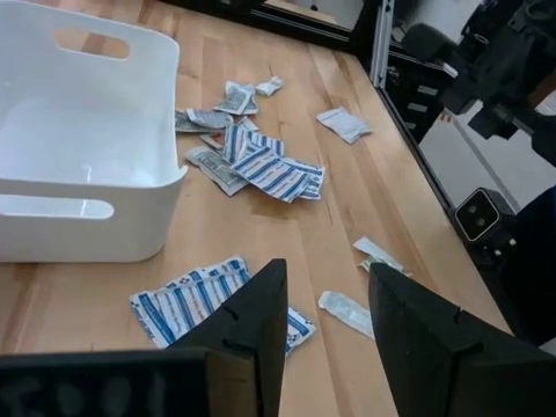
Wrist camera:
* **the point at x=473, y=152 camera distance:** 2507 mm
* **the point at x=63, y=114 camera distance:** 338 mm
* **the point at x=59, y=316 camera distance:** 225 mm
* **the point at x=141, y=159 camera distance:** 331 mm
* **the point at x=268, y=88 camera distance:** 484 mm
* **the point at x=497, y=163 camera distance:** 2525 mm
